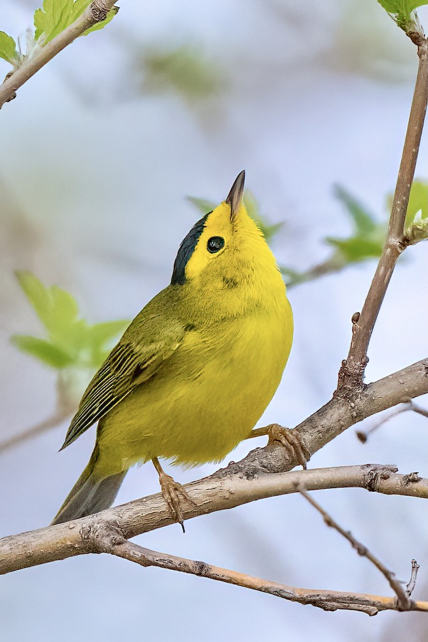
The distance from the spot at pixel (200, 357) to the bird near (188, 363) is 4 millimetres.
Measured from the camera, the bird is 278 millimetres away.
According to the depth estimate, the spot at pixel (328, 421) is 271 millimetres from the camera.
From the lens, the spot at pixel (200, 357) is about 275 millimetres away.
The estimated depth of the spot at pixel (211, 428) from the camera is 279 millimetres.
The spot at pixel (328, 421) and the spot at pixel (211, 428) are 30 millimetres apart.
